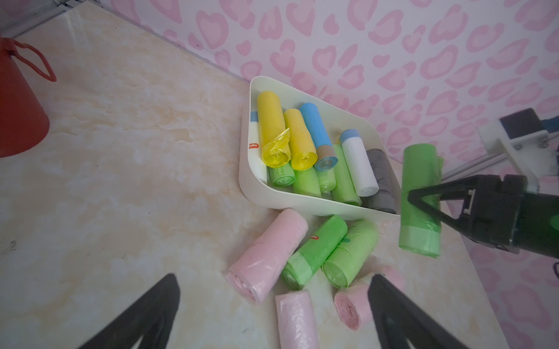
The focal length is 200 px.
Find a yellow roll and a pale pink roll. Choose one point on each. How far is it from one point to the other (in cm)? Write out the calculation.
Yellow roll: at (274, 135), depth: about 32.8 cm
Pale pink roll: at (255, 272), depth: about 24.5 cm
Gap across the image: about 17.8 cm
Depth gap = 32.8 - 24.5 = 8.3 cm
Straight-line distance = sqrt(gap across the image^2 + depth gap^2) = sqrt(17.8^2 + 8.3^2) = 19.6 cm
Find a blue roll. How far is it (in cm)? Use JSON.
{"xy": [327, 161], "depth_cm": 36.8}
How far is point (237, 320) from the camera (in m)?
0.252
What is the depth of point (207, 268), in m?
0.264
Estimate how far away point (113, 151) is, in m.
0.282
